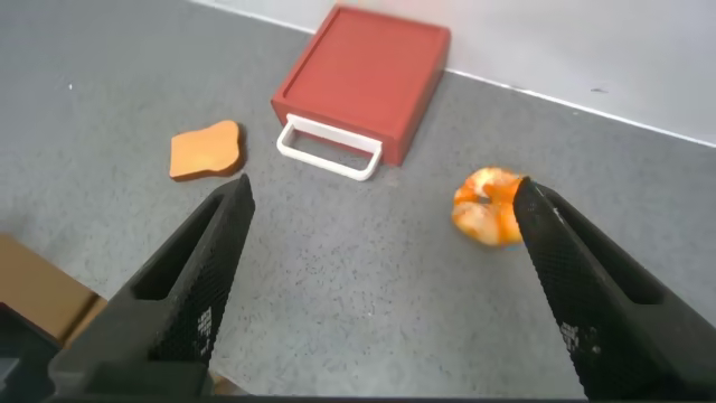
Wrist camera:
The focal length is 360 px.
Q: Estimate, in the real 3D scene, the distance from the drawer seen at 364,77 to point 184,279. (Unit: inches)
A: 19.2 in
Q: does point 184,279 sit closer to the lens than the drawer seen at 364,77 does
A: yes
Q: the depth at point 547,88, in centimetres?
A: 54.8 cm
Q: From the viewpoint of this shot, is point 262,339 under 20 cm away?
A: no
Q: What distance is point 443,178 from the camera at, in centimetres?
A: 52.2 cm
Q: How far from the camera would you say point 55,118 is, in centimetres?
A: 66.3 cm
